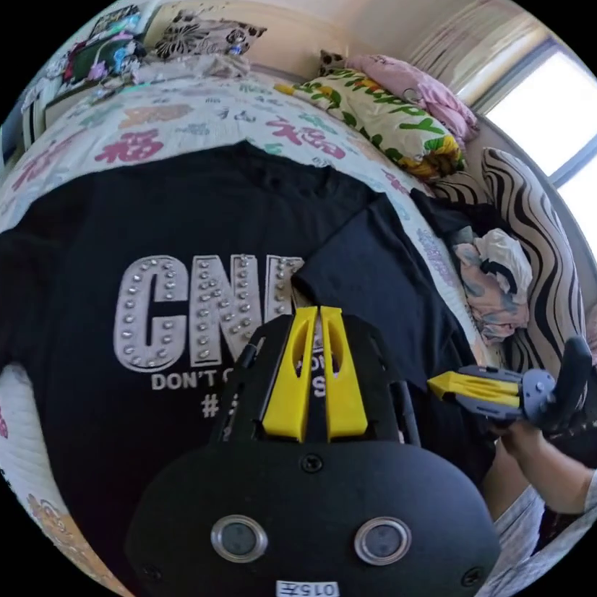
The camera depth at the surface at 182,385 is 6.2 inches.
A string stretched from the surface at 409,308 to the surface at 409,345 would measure 2.3 inches.
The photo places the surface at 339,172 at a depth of 15.9 inches.
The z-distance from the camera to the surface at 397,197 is 20.7 inches.
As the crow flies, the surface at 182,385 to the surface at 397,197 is 26.0 inches.
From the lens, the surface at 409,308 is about 11.1 inches away.
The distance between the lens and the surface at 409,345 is 10.0 inches.
